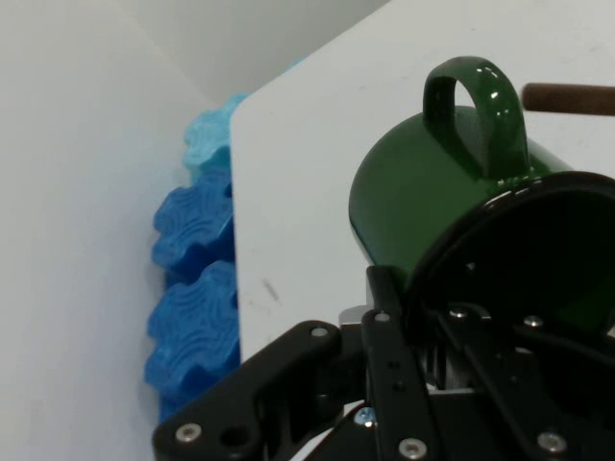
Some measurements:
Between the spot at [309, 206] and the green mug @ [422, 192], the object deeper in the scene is the spot at [309, 206].
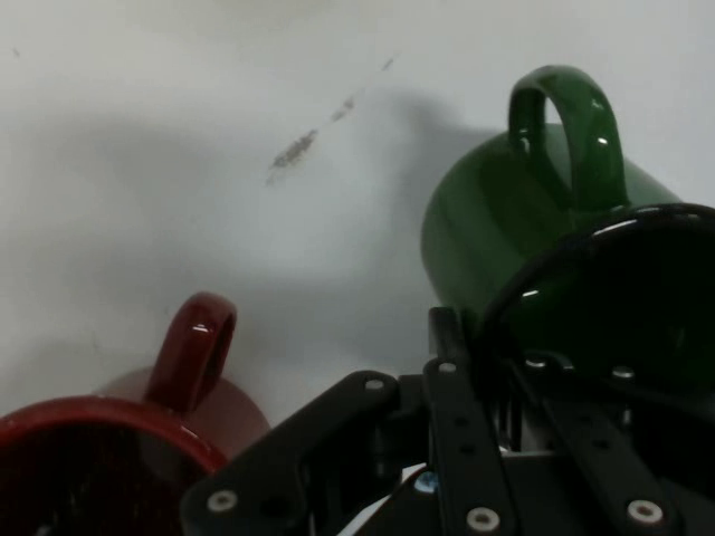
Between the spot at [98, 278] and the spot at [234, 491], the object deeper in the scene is the spot at [98, 278].
